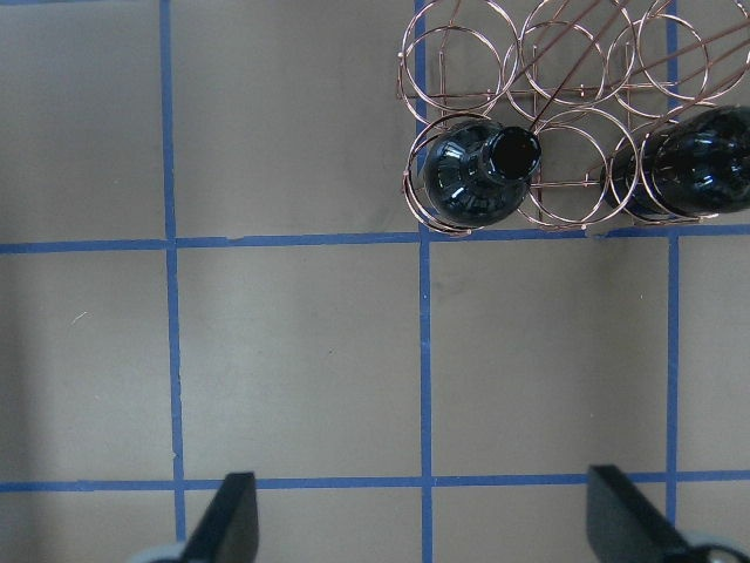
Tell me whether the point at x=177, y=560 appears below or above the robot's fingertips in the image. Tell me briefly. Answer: The point at x=177, y=560 appears below the robot's fingertips in the image.
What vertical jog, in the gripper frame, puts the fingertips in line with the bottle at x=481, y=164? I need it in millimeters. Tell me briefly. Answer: It's 107 mm up.
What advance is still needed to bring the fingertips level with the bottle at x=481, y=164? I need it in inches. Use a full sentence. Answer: The axial distance from the jaws to the bottle at x=481, y=164 is 5.1 in.
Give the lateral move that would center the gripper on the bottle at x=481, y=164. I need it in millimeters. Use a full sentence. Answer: The left-right offset of the bottle at x=481, y=164 with respect to the end effector is 41 mm right.
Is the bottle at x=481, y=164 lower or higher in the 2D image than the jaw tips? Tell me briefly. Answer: The bottle at x=481, y=164 is higher in the 2D image.
